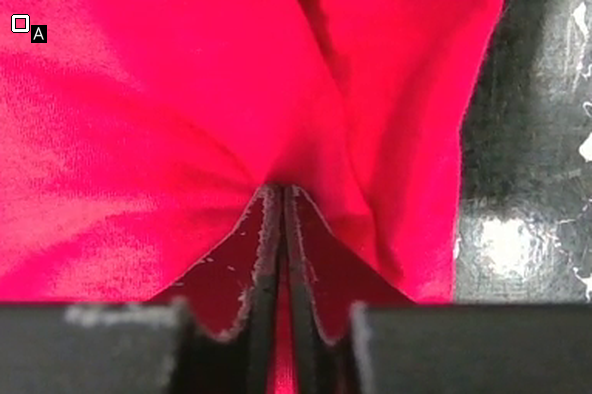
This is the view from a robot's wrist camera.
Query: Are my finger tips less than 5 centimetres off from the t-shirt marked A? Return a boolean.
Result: false
